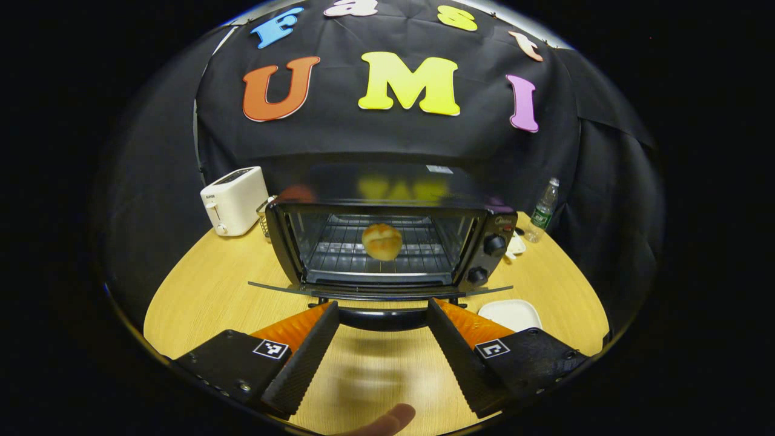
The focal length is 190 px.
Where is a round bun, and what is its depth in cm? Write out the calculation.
Location: (380, 240)
Opposite edges: (363, 235), (401, 248)
Apparent span = √((401 − 363)² + (248 − 235)²) = 40 px
Physical span ≈ 6.4 cm
Distance from the camera = focal length × physical span ÷ apparent span = 190 × 6.4 ÷ 40 = 30.4 cm
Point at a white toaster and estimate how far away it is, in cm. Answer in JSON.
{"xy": [235, 194], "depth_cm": 35.5}
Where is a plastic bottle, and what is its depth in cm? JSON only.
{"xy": [547, 203], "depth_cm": 36.4}
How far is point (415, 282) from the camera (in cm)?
28.7
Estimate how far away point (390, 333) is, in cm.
23.9
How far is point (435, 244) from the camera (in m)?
0.349
